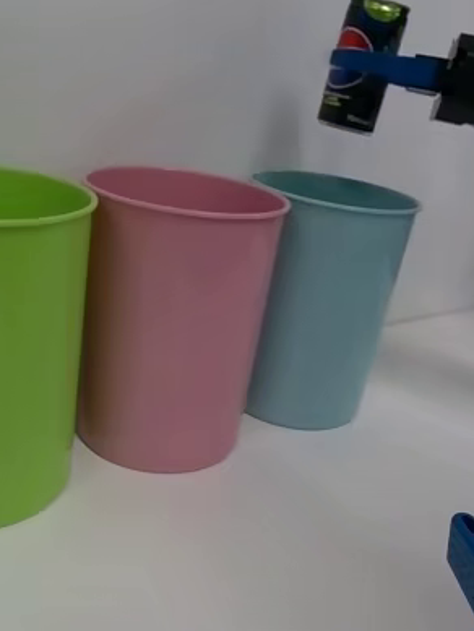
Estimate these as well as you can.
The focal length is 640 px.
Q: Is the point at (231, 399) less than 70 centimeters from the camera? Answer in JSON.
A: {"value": true}
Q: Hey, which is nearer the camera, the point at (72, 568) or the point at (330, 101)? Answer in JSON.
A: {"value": "point at (72, 568)"}
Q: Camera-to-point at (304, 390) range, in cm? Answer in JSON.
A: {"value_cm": 58.9}
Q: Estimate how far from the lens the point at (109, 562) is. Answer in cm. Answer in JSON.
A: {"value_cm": 40.5}
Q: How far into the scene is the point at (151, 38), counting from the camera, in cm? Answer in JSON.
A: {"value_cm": 56.0}
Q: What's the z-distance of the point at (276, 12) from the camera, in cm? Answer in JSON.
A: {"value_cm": 62.8}
